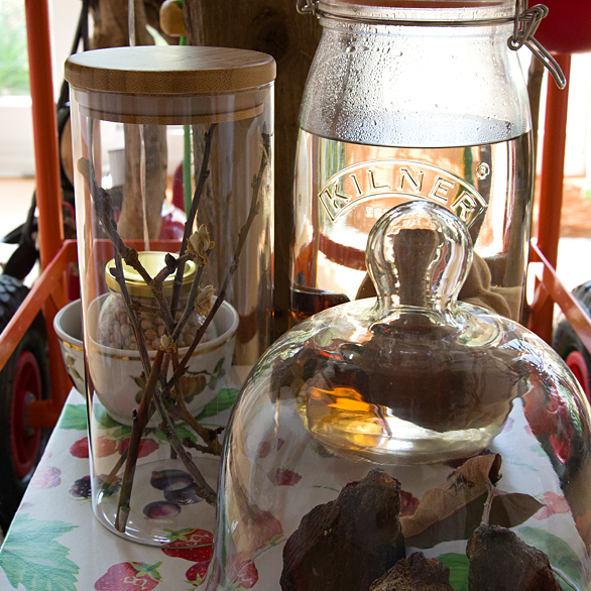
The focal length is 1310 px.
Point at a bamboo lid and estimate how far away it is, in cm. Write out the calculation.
Location: (169, 70)
Edges: (66, 70), (273, 70)
Size in the image = 273 - 66 = 207 px
True size: about 10.6 cm
Depth = focal length * true size / size in the image = 1310 * 10.6 / 207 = 67.1 cm
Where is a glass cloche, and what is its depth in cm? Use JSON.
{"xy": [411, 559], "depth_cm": 60.4}
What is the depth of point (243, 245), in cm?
73.7
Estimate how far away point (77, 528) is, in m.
0.724
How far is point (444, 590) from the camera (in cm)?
59.8
